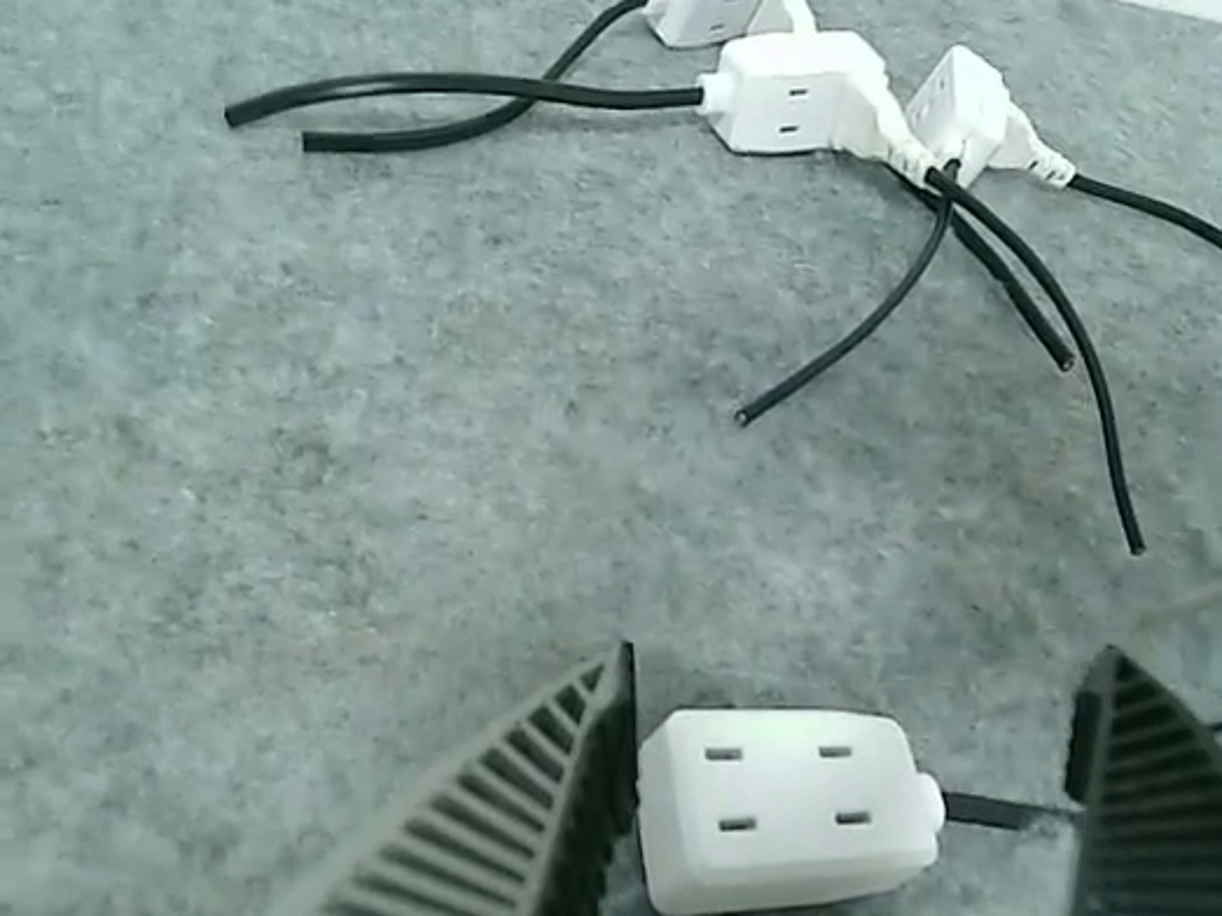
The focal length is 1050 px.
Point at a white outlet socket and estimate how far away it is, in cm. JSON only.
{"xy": [786, 809], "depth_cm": 17.3}
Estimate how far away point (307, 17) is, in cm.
28.4
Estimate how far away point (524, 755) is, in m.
0.106
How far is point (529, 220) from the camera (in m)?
0.265
